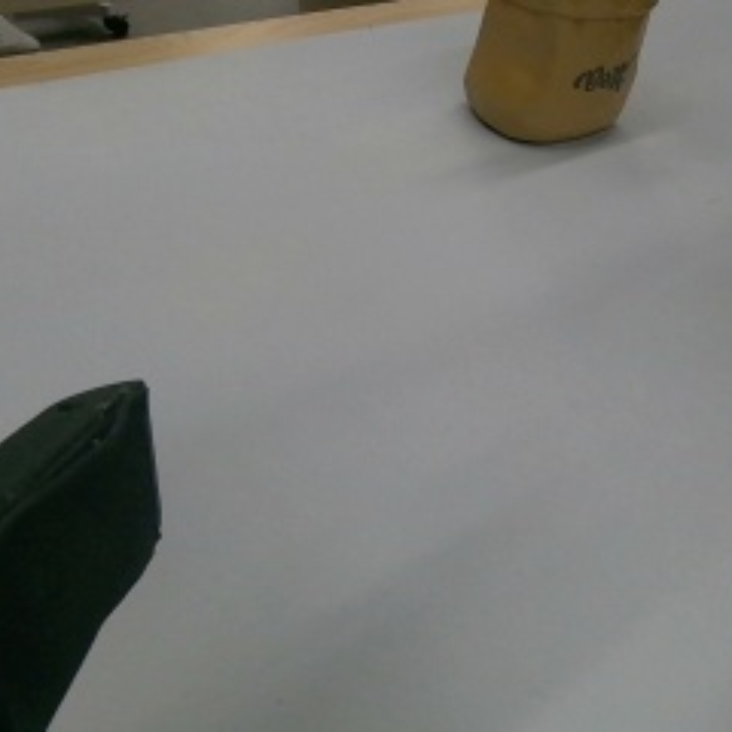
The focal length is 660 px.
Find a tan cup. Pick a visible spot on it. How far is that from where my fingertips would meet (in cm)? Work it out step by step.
Where the fingertips would meet: pixel (450, 410), depth ~ 11.4 cm
Tan cup: pixel (556, 50), depth ~ 29.8 cm
Forward = object depth - fingertip depth = 29.8 - 11.4 = 18.4 cm
Right of the fingertips ~ 6.4 cm
Down from the fingertips ~ -15.0 cm
Total distance = sqrt(forward**2 + right**2 + down**2) = sqrt(18.4**2 + 6.4**2 + (-15.0)**2) = 24.6 cm
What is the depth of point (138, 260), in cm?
24.3
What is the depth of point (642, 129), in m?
0.353
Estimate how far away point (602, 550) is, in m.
0.172
